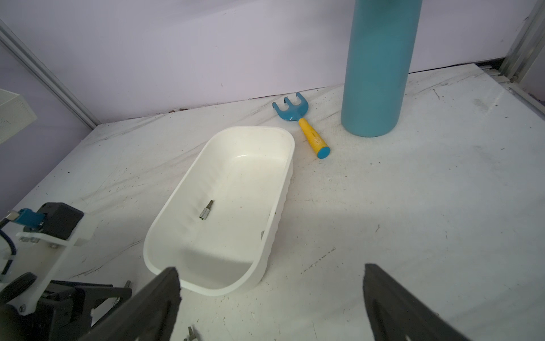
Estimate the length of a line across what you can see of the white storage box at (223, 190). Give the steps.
True size ≈ 25.0 cm
Endpoints: (194, 291), (242, 126)
Size in pixels = √((242 - 194)² + (291 - 126)²) = 172 px
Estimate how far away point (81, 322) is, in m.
0.190
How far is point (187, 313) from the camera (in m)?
0.242
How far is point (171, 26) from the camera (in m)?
0.441
